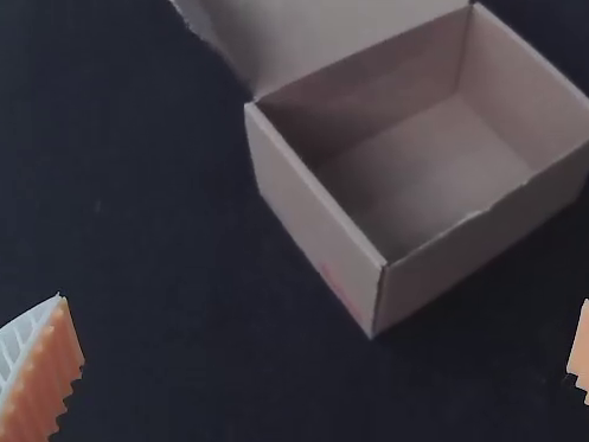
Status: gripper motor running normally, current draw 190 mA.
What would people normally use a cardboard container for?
It is normally used to store, pack or ship things.
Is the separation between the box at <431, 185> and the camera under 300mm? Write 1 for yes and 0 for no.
0
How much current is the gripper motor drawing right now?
The gripper motor is drawing 190 mA.
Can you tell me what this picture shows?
An open, empty cardboard box sits on a dark surface, with a gripper's orange and white fingers at the edges of the view.
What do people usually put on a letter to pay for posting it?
A postage stamp.
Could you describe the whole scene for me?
A plain brownish cardboard box stands open on a dark, nearly black surface, and nothing is inside it. Its flap is folded back toward the top of the picture. Ridged orange gripper fingers poke in at the lower left and right edges.
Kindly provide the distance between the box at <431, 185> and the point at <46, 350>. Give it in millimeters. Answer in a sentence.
Between the box at <431, 185> and the point at <46, 350>, the distance is 345mm.
